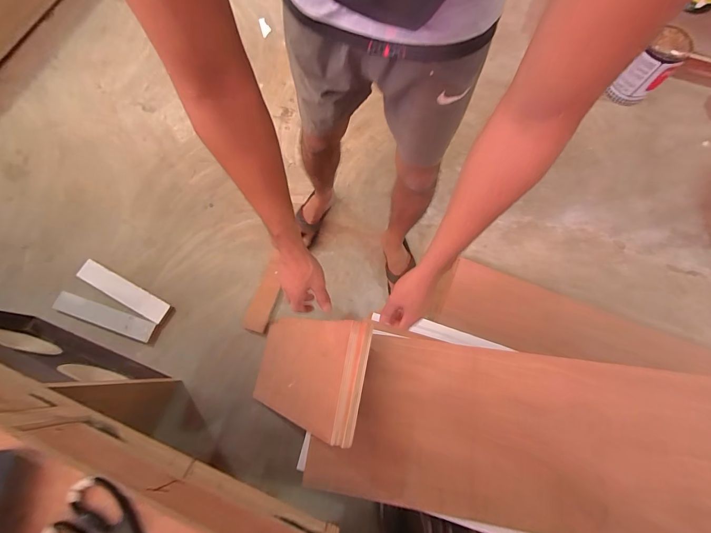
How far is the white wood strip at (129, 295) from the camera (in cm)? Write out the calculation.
Edge pixels: (81, 266), (165, 316)
True span ≈ 33.5 cm
Span in the image = √((165 − 81)² + (316 − 266)²) = 98 px
Focal length ≈ 330 px
Depth = focal length × true span ÷ span in the image = 330 × 33.5 ÷ 98 = 112.8 cm
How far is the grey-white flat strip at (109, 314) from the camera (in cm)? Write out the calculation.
Edge pixels: (56, 298), (152, 334)
True span ≈ 34.3 cm
Span in the image = √((152 − 56)² + (334 − 298)²) = 103 px
Depth = focal length × true span ÷ span in the image = 330 × 34.3 ÷ 103 = 109.9 cm
